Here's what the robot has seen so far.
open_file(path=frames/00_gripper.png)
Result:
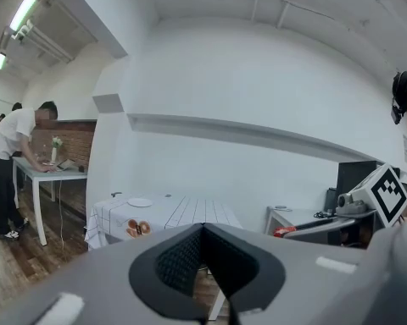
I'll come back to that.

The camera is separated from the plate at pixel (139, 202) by 75 cm.
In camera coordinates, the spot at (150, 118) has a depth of 130 cm.
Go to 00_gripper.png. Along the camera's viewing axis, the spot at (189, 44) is 117 cm out.
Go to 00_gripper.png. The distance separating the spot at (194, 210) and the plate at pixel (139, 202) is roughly 36 cm.
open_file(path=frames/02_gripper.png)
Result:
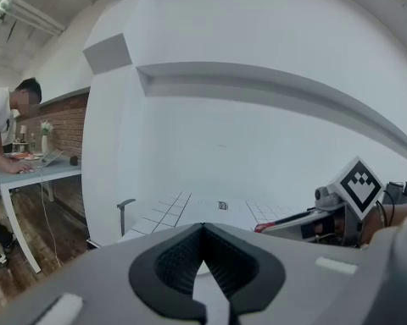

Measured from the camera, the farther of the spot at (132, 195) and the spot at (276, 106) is the spot at (132, 195).
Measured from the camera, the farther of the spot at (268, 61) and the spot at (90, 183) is the spot at (90, 183).
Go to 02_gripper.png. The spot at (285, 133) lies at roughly 70 cm from the camera.
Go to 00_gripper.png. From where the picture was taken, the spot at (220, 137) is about 125 cm away.
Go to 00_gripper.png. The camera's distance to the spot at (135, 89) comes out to 119 cm.
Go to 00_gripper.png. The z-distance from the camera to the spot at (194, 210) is 82 cm.
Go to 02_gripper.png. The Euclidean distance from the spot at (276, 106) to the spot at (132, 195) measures 114 cm.
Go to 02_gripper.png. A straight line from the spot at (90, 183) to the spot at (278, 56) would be 145 cm long.
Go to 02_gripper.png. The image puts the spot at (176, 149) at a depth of 81 cm.
